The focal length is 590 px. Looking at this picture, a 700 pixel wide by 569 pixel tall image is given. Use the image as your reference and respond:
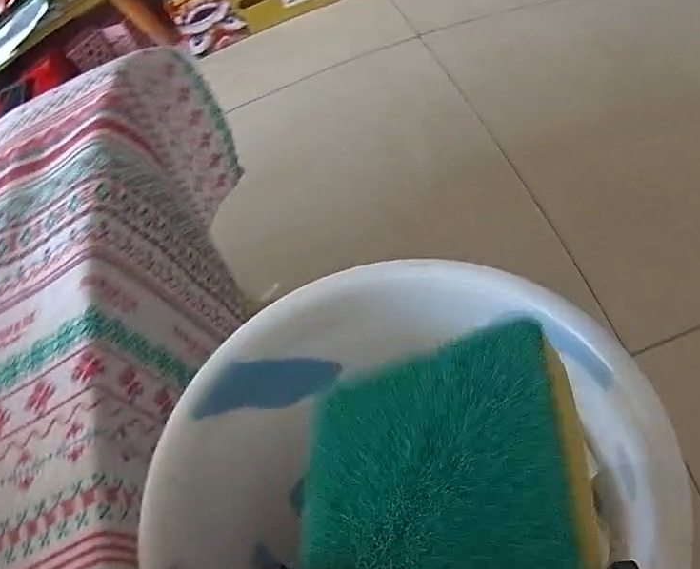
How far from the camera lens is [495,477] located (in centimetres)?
10.0

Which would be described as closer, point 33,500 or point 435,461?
point 435,461

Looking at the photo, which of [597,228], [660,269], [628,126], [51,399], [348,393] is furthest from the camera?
[628,126]

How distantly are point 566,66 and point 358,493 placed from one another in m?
0.76

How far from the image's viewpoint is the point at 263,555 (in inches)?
9.82

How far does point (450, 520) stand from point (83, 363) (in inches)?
7.49

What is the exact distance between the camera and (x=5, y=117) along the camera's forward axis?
15.92 inches

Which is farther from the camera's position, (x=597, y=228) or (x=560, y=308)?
(x=597, y=228)

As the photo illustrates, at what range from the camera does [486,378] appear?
0.12 meters

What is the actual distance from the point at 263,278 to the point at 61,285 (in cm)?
38.8

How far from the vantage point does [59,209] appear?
30.7 centimetres

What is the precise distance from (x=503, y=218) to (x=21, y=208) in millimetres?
459

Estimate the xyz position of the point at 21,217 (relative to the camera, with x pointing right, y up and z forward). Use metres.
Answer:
(-0.199, 0.051, 0.317)

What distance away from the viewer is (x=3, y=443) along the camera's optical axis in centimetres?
22.4

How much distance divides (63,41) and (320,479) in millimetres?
1219

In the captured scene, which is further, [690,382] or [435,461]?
[690,382]

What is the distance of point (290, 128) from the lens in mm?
790

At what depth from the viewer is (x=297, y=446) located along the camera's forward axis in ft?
0.87

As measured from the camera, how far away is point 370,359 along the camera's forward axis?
23.9cm

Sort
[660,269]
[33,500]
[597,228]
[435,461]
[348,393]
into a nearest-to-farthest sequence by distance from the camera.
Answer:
[435,461] < [348,393] < [33,500] < [660,269] < [597,228]

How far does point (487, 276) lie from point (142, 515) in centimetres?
15.1

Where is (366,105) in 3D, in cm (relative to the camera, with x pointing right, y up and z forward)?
(1.5, 24.5, 77.4)

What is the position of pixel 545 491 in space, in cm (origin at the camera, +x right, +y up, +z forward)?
(3.4, -3.6, 9.4)
